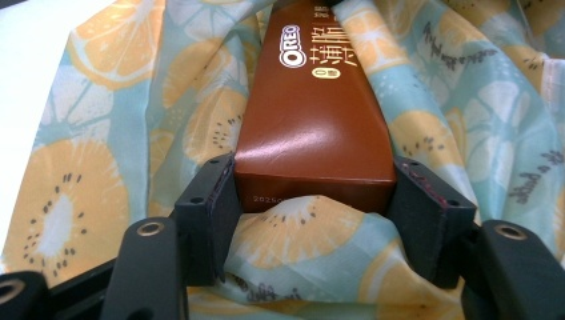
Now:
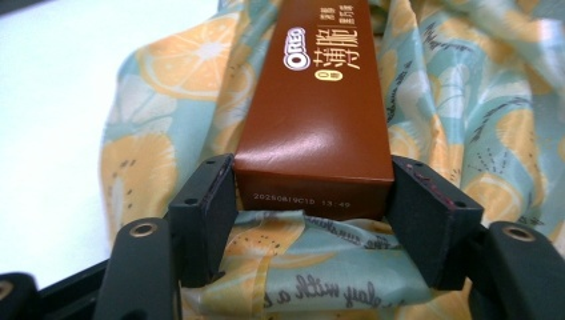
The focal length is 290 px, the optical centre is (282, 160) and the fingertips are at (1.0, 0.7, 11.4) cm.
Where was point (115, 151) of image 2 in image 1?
[48, 156]
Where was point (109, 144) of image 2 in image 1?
[42, 148]
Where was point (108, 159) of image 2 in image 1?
[41, 163]
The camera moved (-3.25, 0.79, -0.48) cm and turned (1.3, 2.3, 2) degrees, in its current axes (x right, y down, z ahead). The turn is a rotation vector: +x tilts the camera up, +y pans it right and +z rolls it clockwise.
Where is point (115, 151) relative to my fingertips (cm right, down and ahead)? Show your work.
Match in image 1: (48, 156)
Lens distortion: small
Corrected for the turn = (48, 156) rotated by (-1.3, -2.3, -2) degrees = (28, 171)
Shift in x = 28 - 115 = -87 px
Pixels from centre = 28 - 282 = -254 px
Depth = (focal length · move right - pixels from centre · move ahead) / shift = (290 · (-3.25) - (-254) · (-0.48)) / (-87) = (-942.5 - 121.92) / (-87) = -1064.42 / (-87) = 12.2 cm
Right of the camera = (x - centre x) · depth / focal length = (115 - 282) · 12.2 / 290 = -7.0 cm
Down from the camera = (y - centre y) · depth / focal length = (151 - 160) · 12.2 / 290 = -0.4 cm
Offset = (right, down, depth) - fingertips = (-7.0, -0.4, 12.2) - (1.0, 0.7, 11.4) = (-8.0, -1.1, 0.8) cm
Would the fingertips close on that exact spot? no
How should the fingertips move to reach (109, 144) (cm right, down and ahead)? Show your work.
Match in image 1: (42, 148)
Lens distortion: small
Corrected for the turn = (42, 148) rotated by (-1.3, -2.3, -2) degrees = (22, 163)
Shift in x = 22 - 109 = -87 px
Pixels from centre = 22 - 282 = -260 px
Depth = (focal length · move right - pixels from centre · move ahead) / shift = (290 · (-3.25) - (-260) · (-0.48)) / (-87) = (-942.5 - 124.8) / (-87) = -1067.3 / (-87) = 12.3 cm
Right of the camera = (x - centre x) · depth / focal length = (109 - 282) · 12.3 / 290 = -7.3 cm
Down from the camera = (y - centre y) · depth / focal length = (144 - 160) · 12.3 / 290 = -0.7 cm
Offset = (right, down, depth) - fingertips = (-7.3, -0.7, 12.3) - (1.0, 0.7, 11.4) = (-8.3, -1.4, 0.9) cm
Would the fingertips close on that exact spot? no
